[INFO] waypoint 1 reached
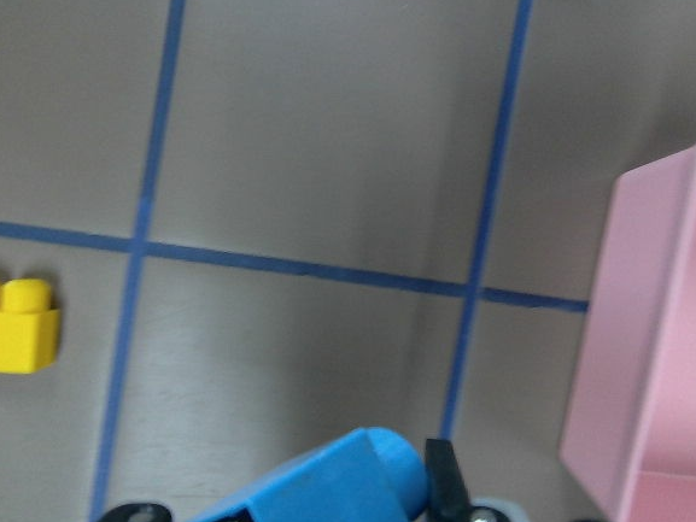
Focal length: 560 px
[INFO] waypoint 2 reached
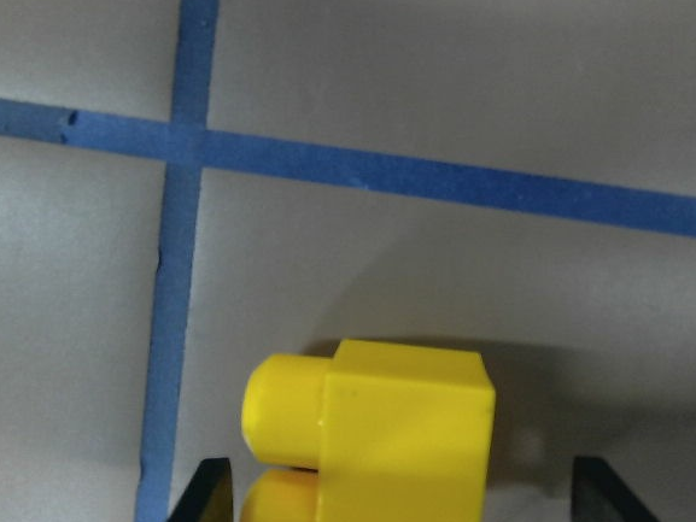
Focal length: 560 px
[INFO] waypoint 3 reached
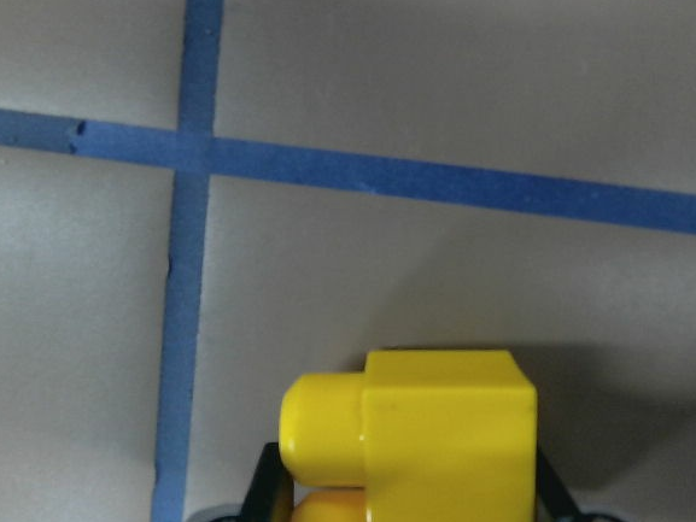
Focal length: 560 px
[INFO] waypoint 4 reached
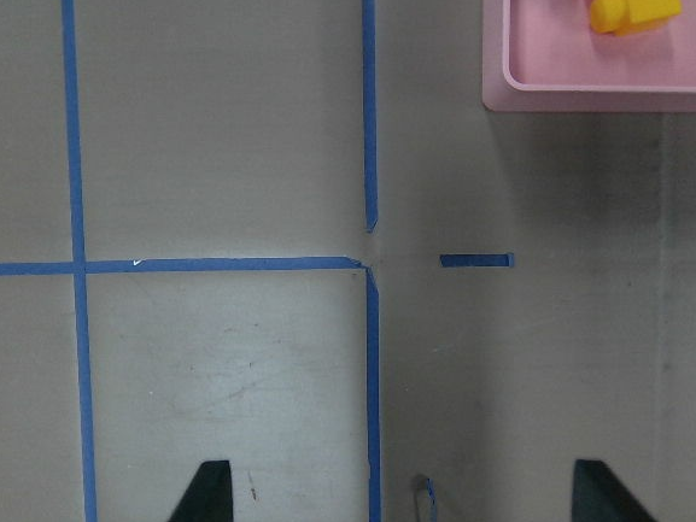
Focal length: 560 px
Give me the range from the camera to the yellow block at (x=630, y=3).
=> roughly 40.6 centimeters
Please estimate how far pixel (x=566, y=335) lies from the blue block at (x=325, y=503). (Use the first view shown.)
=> roughly 34.7 centimeters
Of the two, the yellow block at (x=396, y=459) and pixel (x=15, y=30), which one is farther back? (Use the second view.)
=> pixel (x=15, y=30)
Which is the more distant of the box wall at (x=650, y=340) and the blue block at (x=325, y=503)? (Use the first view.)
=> the box wall
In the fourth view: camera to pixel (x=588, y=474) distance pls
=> roughly 13.3 centimeters
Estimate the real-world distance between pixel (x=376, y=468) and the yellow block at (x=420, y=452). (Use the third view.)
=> roughly 1.0 centimeters
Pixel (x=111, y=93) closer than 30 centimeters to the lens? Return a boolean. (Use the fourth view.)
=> false
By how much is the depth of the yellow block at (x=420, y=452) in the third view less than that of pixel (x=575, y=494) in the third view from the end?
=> 2.3 centimeters
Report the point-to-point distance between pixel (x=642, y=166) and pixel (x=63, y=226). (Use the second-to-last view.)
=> roughly 15.7 centimeters
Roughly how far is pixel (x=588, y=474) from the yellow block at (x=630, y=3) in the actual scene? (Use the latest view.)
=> roughly 39.3 centimeters
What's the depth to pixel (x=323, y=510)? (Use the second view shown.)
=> roughly 12.6 centimeters
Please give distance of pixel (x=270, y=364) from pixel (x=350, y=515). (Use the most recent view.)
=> roughly 14.5 centimeters
